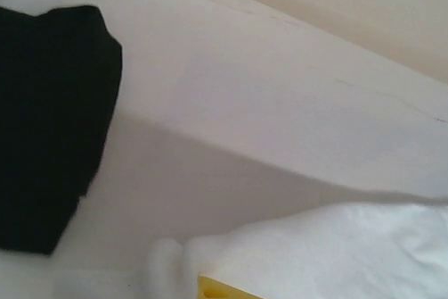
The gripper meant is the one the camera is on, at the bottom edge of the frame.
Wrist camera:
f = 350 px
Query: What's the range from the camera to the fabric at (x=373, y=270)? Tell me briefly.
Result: About 282 mm.
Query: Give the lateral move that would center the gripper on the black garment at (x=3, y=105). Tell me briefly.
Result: Best guess: 102 mm left.
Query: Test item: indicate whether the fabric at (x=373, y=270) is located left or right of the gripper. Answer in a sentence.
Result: Pretty sure it's right.
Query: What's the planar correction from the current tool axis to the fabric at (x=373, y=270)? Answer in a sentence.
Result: Go 157 mm right and 129 mm down.
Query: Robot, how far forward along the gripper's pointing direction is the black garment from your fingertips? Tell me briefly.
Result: Roughly 124 mm.
